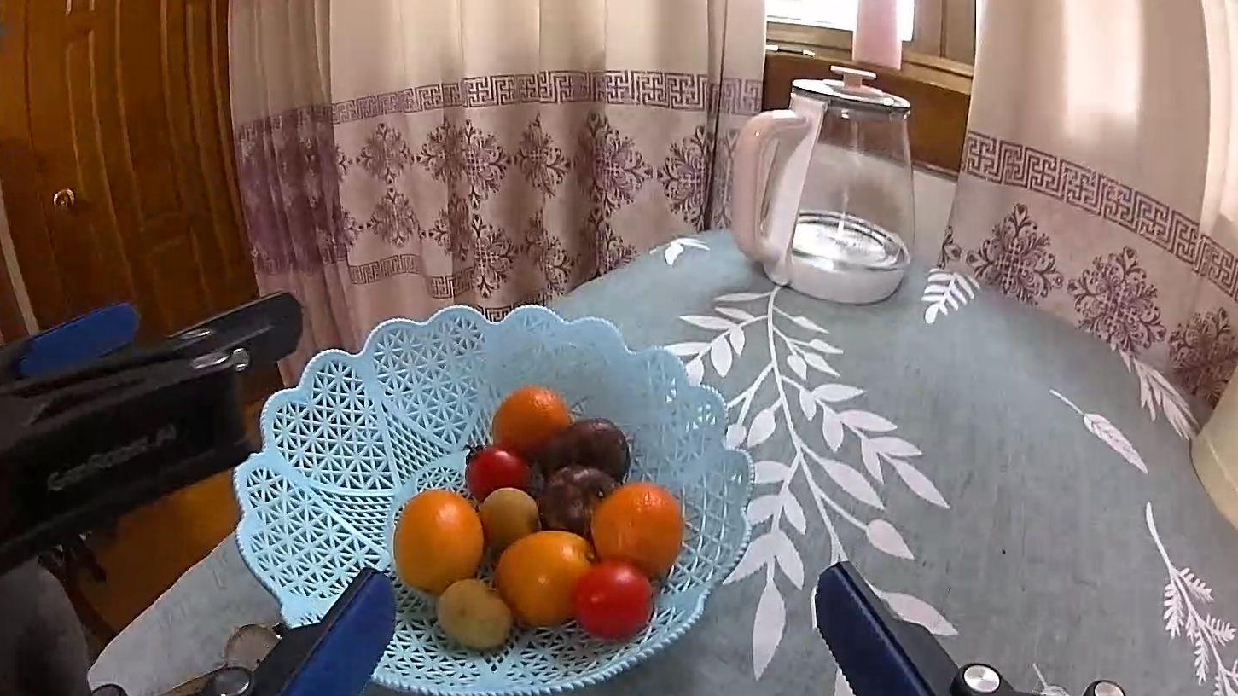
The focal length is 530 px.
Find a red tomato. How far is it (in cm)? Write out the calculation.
Position in the image: (612, 598)
Endpoints: (574, 599), (653, 599)
Apparent size = 653 - 574 = 79 px
Actual size: about 2.7 cm
Distance = focal length * actual size / apparent size = 530 * 2.7 / 79 = 18.1 cm
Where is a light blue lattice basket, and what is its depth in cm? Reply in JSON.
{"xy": [380, 425], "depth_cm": 25.9}
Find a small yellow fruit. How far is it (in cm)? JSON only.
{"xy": [474, 617], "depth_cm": 17.0}
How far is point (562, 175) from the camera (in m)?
0.720
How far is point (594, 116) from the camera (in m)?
0.679
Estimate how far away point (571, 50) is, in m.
0.611
